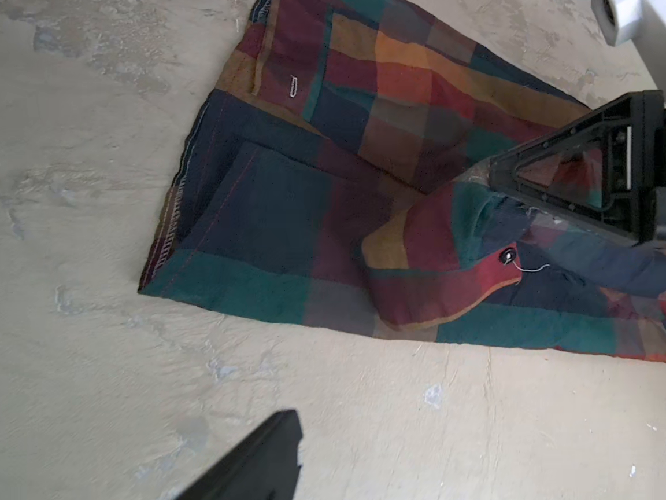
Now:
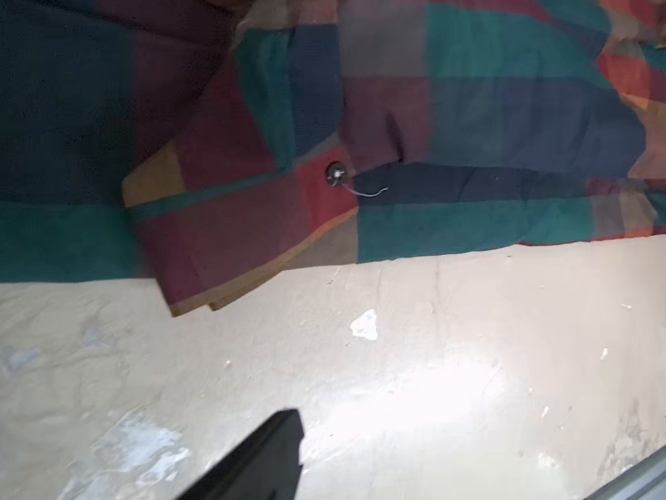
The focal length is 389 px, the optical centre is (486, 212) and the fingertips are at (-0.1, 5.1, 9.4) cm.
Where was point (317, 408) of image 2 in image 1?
[392, 458]
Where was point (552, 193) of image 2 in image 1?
[581, 310]
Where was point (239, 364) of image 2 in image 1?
[345, 407]
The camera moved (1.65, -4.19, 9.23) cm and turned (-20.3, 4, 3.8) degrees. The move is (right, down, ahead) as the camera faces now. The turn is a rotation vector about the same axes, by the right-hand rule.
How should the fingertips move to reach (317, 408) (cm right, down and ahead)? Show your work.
Same point in image 1: (392, 458)
Lens distortion: small
With the camera's turn undone = (392, 458) rotated by (20.3, -4, -3.8) degrees = (388, 303)
Disparity in y = 303 - 408 = -105 px
Pixels from centre = 303 - 212 = 91 px
Depth = (focal length * move down - pixels from centre * move ahead) / disparity = (389 * (-4.19) - 91 * 9.23) / (-105) = (-1629.91 - 839.93) / (-105) = -2469.84 / (-105) = 23.5 cm
Right of the camera ~ -10.2 cm
Down from the camera ~ 11.1 cm
Offset = (right, down, depth) - fingertips = (-10.2, 11.1, 23.5) - (-0.1, 5.1, 9.4) = (-10.1, 6.0, 14.1) cm
Would the fingertips close on that exact spot? no
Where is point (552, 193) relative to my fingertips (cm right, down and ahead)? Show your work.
Same point in image 1: (581, 310)
Lens distortion: small, but non-square pixels can throw off triangulation
Estimated depth ~ 30.5 cm
Right of the camera = (x - centre x) * depth / focal length = (552 - 486) * 30.5 / 389 = 5.2 cm
Down from the camera = (y - centre y) * depth / focal length = (193 - 212) * 30.5 / 389 = -1.5 cm
Offset = (right, down, depth) - fingertips = (5.2, -1.5, 30.5) - (-0.1, 5.1, 9.4) = (5.3, -6.6, 21.1) cm
Would the fingertips close on that exact spot? no
